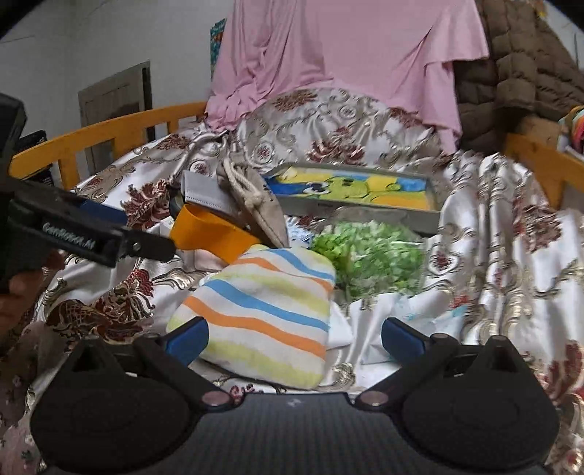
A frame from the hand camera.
How far away does the spot at pixel (367, 131) sit from the point where this was shot?
a. 98.4 cm b. 139.6 cm c. 69.3 cm d. 198.1 cm
Answer:
c.
Looking at this photo, what's the depth of the spot at pixel (174, 343)?
a. 9.4 cm b. 19.3 cm
Answer:
a.
Depth of the spot at pixel (230, 117) from the viewer?
a. 171.2 cm b. 93.4 cm
Answer:
b.
Please tell me the depth of the striped pouch at (266, 314) as seen from the camera.
a. 9.2 cm b. 20.0 cm
Answer:
b.
